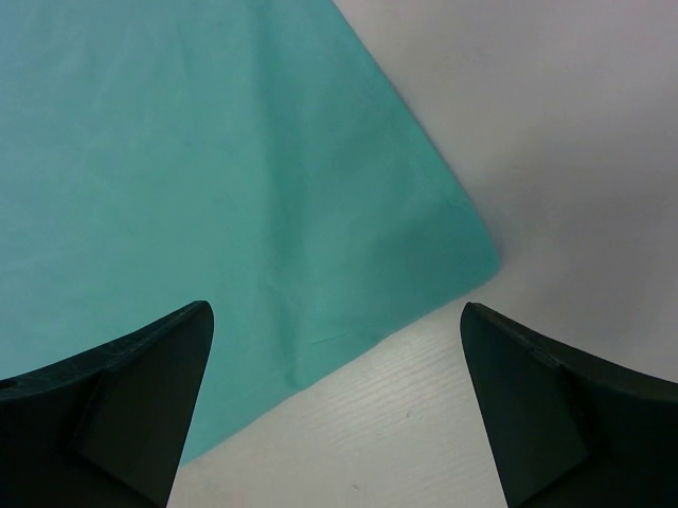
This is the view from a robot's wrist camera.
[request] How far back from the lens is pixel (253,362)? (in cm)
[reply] about 27.3 cm
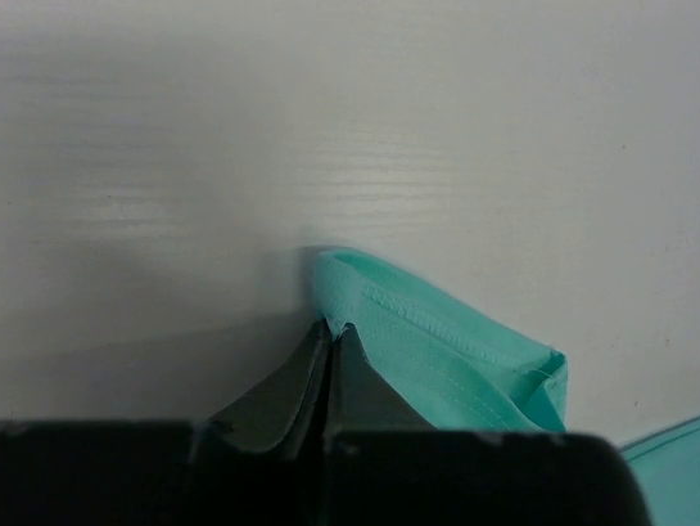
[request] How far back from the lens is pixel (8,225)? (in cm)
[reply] about 10.6 cm
